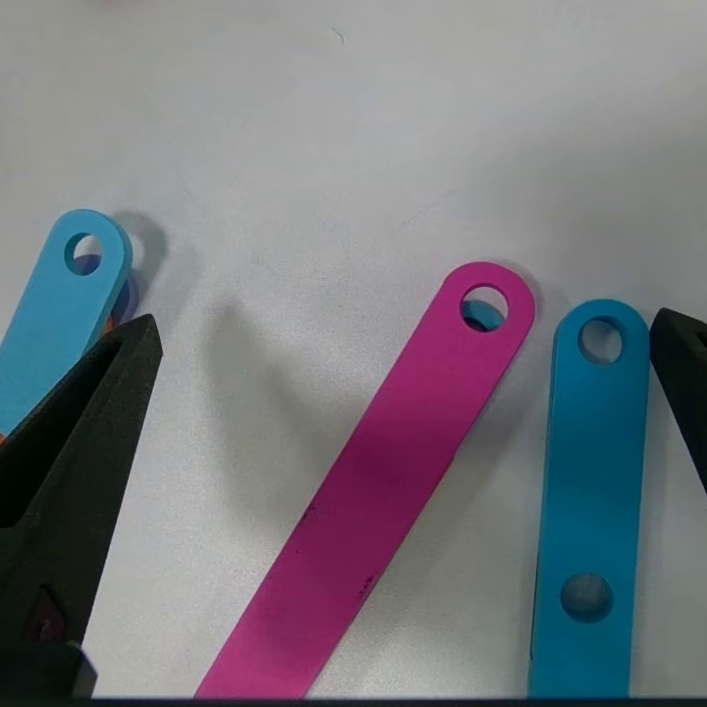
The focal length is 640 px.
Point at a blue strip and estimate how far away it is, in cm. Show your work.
Pixel: (590, 470)
Endpoints: (542, 496), (641, 503)
Apparent size = sqrt((641 - 542)^2 + (503 - 496)^2) = 99 px
Actual size: about 1.9 cm
Distance from the camera = focal length * actual size / apparent size = 640 * 1.9 / 99 = 12.3 cm
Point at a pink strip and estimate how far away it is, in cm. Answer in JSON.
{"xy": [371, 482], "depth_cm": 12.8}
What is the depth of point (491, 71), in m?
0.140
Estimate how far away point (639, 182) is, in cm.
13.3
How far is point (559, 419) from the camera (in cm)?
12.6
